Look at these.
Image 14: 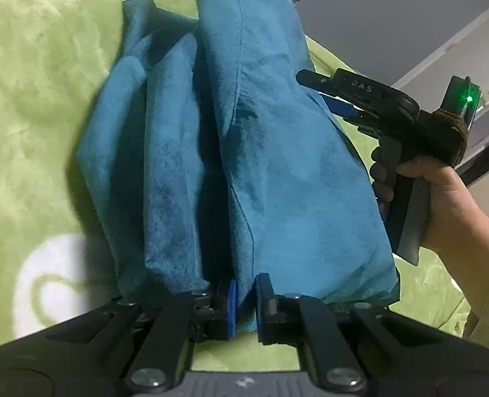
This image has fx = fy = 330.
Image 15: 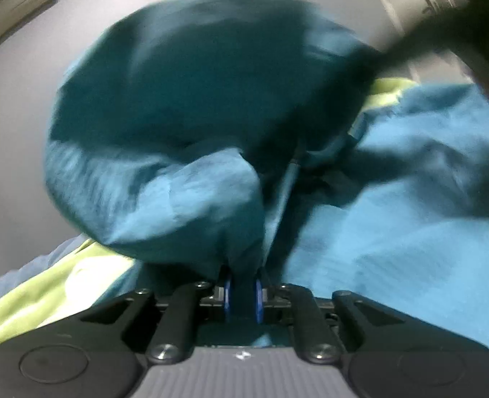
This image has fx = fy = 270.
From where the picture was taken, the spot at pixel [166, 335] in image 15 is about 2.6in away.
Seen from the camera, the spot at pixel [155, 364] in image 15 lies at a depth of 2.2in.
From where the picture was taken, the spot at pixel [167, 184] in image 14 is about 6.7in away.
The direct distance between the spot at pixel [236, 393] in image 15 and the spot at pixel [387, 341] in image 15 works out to 1.7in.
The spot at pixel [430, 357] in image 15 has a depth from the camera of 1.9in.
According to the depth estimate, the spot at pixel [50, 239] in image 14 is 7.0in from the camera.
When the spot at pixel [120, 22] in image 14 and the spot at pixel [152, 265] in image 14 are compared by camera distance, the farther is the spot at pixel [120, 22] in image 14.
